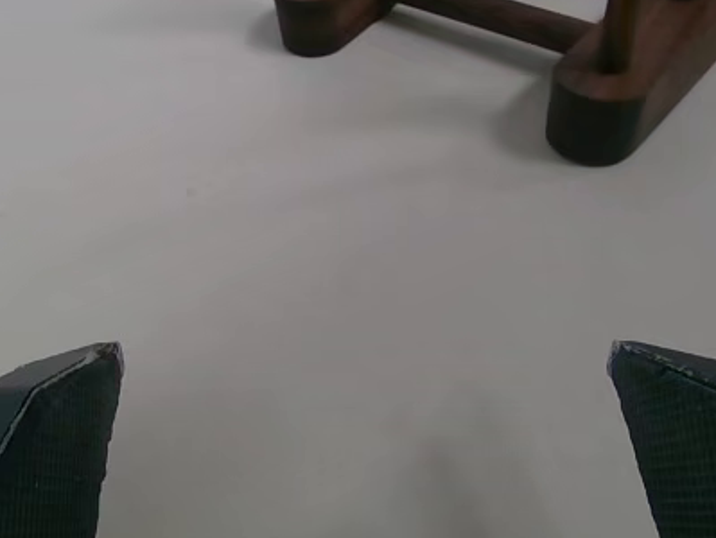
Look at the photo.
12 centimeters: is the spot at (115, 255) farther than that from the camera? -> Yes.
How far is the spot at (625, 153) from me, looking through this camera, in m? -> 0.184 meters from the camera.
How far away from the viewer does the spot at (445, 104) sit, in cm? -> The camera is 20.9 centimeters from the spot at (445, 104).
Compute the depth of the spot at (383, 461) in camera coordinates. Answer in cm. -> Roughly 13.4 centimeters from the viewpoint.
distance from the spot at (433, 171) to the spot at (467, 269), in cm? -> ~3.6 centimeters
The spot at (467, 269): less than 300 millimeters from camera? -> Yes.
